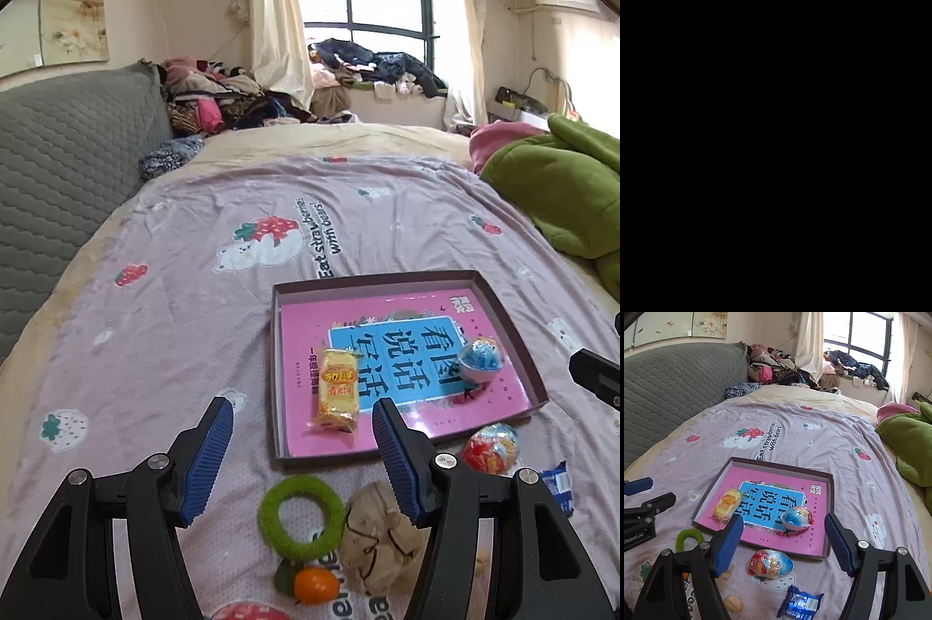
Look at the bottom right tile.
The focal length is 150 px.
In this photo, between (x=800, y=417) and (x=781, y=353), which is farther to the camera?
(x=781, y=353)

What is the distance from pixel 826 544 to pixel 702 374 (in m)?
1.234

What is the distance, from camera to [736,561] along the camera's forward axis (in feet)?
0.744

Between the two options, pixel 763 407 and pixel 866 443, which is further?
pixel 763 407

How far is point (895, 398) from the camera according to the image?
173.6 cm

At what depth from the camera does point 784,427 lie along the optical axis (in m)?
0.615

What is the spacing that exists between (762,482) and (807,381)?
79.04 inches

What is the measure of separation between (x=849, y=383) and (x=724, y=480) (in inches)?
105.36

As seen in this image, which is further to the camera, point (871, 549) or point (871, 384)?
point (871, 384)

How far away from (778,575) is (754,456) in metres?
0.365

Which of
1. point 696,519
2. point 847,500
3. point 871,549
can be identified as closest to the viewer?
point 871,549

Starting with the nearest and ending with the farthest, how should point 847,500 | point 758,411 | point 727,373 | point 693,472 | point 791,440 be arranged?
point 847,500 → point 693,472 → point 791,440 → point 758,411 → point 727,373

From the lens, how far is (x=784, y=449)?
499 mm

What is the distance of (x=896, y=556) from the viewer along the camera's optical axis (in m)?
0.053

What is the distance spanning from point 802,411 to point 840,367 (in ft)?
7.076

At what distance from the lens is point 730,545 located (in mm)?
85

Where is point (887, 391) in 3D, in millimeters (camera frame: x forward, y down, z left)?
(1877, -1456, -2008)

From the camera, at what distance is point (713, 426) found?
2.086 ft

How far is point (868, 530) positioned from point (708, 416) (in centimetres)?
87.0

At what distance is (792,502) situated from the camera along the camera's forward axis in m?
0.340

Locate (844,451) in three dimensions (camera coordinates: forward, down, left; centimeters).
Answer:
(49.6, -5.9, -24.6)

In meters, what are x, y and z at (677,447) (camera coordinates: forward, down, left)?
(0.516, -0.088, 0.433)

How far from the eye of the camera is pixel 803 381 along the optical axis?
5.738 ft
